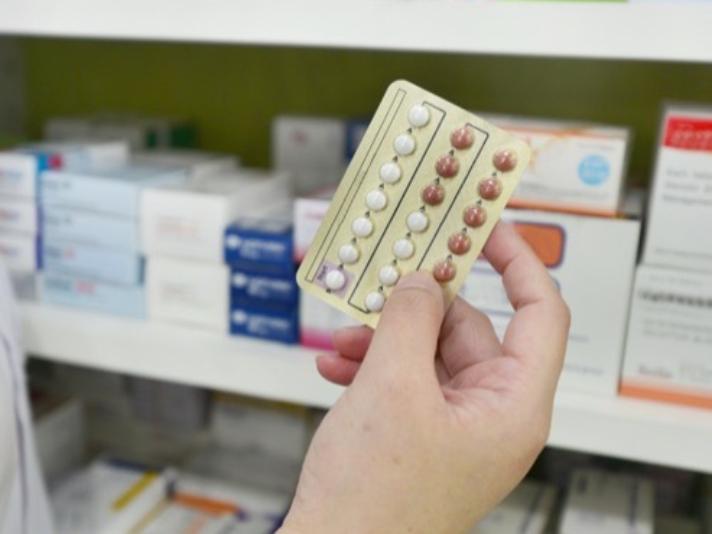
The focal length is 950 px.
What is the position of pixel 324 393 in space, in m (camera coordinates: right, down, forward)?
(-0.03, 0.12, 0.89)

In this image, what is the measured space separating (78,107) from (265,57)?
1.02 ft

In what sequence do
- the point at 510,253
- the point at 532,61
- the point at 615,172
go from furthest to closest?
the point at 532,61, the point at 615,172, the point at 510,253

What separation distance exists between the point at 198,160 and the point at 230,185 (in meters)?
0.12

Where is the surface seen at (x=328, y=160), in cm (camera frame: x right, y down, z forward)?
(-3, -12, 112)

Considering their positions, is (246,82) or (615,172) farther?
(246,82)

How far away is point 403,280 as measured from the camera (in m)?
0.54

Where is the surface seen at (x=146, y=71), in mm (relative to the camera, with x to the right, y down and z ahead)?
(-289, -269, 1326)

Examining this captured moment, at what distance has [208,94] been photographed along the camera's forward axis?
4.27ft

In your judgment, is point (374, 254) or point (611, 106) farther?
point (611, 106)

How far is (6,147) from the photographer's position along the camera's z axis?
1.15 m

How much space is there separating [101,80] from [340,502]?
3.45 feet

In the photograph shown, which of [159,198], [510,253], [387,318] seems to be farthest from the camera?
[159,198]

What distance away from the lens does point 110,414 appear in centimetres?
131

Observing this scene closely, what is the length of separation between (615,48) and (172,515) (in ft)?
2.33

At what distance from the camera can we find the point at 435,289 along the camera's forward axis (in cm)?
52

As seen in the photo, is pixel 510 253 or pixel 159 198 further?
pixel 159 198

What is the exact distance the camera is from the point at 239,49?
1.26m

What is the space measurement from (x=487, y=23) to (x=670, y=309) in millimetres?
280

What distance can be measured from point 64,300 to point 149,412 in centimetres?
31

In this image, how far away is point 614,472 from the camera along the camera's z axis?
3.59 feet

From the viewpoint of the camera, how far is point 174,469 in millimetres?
1188

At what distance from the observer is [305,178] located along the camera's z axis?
3.72 ft
